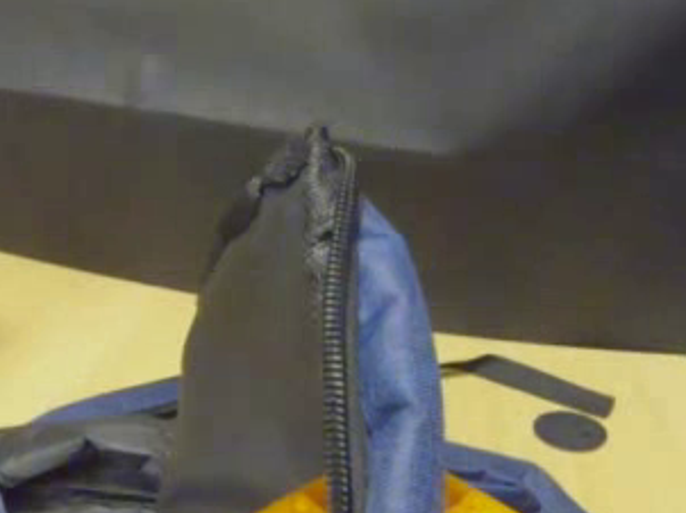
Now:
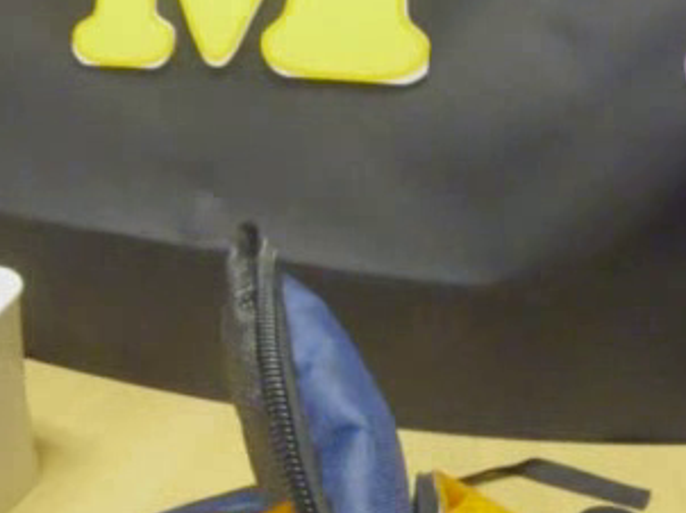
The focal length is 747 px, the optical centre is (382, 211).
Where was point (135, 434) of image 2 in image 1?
[62, 321]
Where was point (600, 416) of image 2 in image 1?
[559, 312]
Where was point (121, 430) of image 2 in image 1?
[48, 315]
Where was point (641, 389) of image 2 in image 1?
[602, 282]
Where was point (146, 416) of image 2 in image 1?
[77, 302]
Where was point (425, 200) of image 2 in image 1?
[379, 64]
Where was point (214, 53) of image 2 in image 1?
out of view
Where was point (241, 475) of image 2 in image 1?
[169, 357]
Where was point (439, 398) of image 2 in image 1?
hidden
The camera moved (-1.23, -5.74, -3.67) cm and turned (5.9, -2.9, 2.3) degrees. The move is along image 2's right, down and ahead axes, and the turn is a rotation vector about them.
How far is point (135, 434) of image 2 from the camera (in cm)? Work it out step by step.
In image 1: (62, 321)
Lens distortion: too large to triangulate
Estimated depth ~ 59.9 cm
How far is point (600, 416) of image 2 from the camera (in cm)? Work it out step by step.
In image 1: (559, 312)
Lens distortion: too large to triangulate
Estimated depth ~ 61.4 cm
